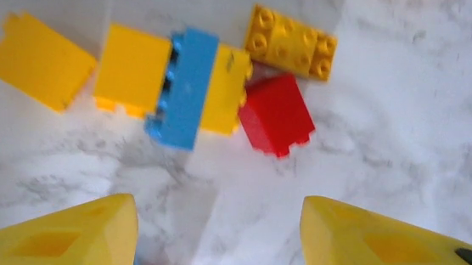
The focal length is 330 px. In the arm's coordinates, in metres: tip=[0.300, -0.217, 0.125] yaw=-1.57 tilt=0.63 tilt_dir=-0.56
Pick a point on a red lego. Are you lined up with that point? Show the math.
Red lego: at (274, 116)
Where the gripper would land, going straight down: (152, 158)
Offset right in the image ≈ 0.064 m
Offset up in the image ≈ 0.026 m
Image right, in the arm's axes = (cos(yaw), sin(yaw)) = (cos(-1.57), sin(-1.57)) = (0.001, -1.000)
Image up, in the arm's axes = (-sin(yaw), cos(yaw)) = (1.000, 0.001)
Move = offset right × image right + offset up × image up = 0.064 × (0.001, -1.000) + 0.026 × (1.000, 0.001) = (0.026, -0.064) m
Goal = tip + move = (0.300, -0.217) + (0.026, -0.064) = (0.326, -0.281) m
Distance to move = √(0.026² + (-0.064)²) = 0.069 m
Lined up (within 0.02 m)? 0.069 ≥ 0.02, so no
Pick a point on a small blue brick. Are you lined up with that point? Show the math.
Small blue brick: at (175, 123)
Where the gripper would land, going straight down: (152, 158)
Offset right in the image ≈ 0.006 m
Offset up in the image ≈ 0.022 m
Image right, in the arm's axes = (cos(yaw), sin(yaw)) = (cos(-1.57), sin(-1.57)) = (0.001, -1.000)
Image up, in the arm's axes = (-sin(yaw), cos(yaw)) = (1.000, 0.001)
Move = offset right × image right + offset up × image up = 0.006 × (0.001, -1.000) + 0.022 × (1.000, 0.001) = (0.022, -0.006) m
Goal = tip + move = (0.300, -0.217) + (0.022, -0.006) = (0.322, -0.223) m
Distance to move = √(0.022² + (-0.006)²) = 0.023 m
Lined up (within 0.02 m)? 0.023 ≥ 0.02, so no
